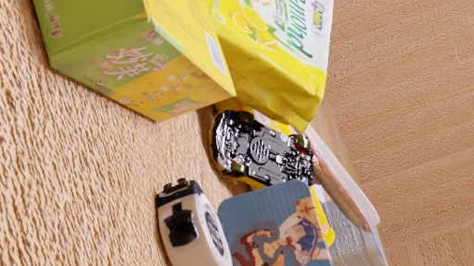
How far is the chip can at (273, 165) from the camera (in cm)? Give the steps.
Edge pixels: (211, 146), (335, 232)
Physical size across the line of sight ~ 17.0 cm
Size in pixels = sqrt((335 - 211)**2 + (232 - 146)**2) = 151 px
Focal length ~ 860 px
Distance from the camera = focal length * physical size / size in pixels = 860 * 17.0 / 151 = 96.8 cm
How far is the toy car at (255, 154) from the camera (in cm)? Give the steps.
Edge pixels: (210, 132), (313, 177)
Physical size across the line of sight ~ 11.5 cm
Size in pixels = sqrt((313 - 210)**2 + (177 - 132)**2) = 112 px
Distance from the camera = focal length * physical size / size in pixels = 860 * 11.5 / 112 = 88.3 cm
